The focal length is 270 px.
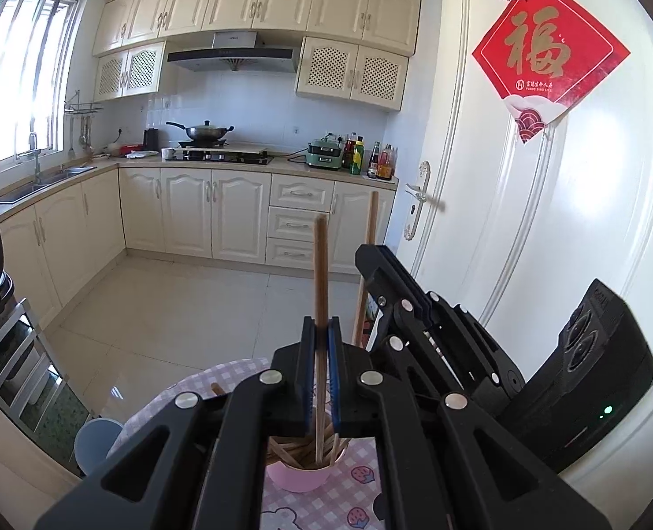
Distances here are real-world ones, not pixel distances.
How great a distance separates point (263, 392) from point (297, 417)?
0.012m

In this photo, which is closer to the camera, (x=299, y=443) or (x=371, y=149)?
(x=299, y=443)

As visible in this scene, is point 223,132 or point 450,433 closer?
point 450,433

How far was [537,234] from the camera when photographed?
380mm

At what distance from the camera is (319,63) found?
1.482 meters

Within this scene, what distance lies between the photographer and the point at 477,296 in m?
0.528

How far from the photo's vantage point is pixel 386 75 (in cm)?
154.2

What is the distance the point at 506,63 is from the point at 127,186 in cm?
218.6

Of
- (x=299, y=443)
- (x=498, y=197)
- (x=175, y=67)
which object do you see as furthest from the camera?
(x=175, y=67)

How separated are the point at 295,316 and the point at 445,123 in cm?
129.3

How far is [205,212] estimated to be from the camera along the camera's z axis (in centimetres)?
170.1

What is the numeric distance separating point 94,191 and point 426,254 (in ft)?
6.286

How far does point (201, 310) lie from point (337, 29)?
1.996 meters

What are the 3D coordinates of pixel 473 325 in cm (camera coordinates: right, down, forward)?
(9.1, 3.8, 14.8)

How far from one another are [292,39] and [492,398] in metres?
2.133

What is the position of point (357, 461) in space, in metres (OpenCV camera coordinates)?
(0.042, 0.262, 0.292)

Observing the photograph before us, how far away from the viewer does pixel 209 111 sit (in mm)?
1803

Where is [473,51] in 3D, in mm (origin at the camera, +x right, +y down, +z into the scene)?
(378, -536, 449)

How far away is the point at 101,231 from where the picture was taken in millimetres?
1405

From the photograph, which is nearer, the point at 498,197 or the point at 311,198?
the point at 498,197

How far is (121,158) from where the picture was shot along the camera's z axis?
1.557 meters

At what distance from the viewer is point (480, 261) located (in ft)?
1.727

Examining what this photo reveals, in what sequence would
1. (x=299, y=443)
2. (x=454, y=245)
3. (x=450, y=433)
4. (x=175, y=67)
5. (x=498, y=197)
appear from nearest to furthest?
(x=450, y=433) < (x=299, y=443) < (x=498, y=197) < (x=454, y=245) < (x=175, y=67)
